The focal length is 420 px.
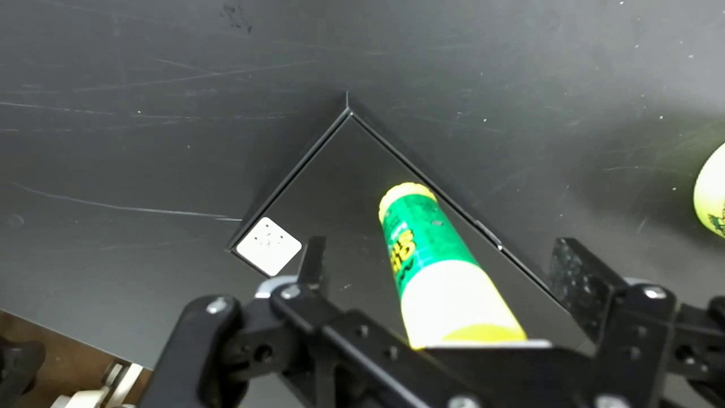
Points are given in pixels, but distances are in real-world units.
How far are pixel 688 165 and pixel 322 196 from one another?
26.5 cm

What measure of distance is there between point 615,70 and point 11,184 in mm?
407

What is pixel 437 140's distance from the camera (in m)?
0.281

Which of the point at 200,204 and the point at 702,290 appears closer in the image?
the point at 200,204

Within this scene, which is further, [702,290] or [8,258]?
[702,290]

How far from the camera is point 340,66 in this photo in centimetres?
26.1

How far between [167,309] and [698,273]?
1.363 feet

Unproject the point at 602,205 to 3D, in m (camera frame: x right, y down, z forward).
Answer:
(0.174, 0.000, 0.303)

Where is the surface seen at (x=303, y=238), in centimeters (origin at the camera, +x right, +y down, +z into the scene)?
(-3.2, 1.7, 21.8)

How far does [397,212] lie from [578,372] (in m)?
0.105

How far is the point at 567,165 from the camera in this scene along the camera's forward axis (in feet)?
0.954

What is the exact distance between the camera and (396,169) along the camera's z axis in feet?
0.678

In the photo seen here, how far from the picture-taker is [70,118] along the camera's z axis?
10.46 inches

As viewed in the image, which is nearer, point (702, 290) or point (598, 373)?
point (598, 373)

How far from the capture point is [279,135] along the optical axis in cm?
27.5

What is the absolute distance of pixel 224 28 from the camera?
25.0cm

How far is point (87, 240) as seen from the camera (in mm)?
297
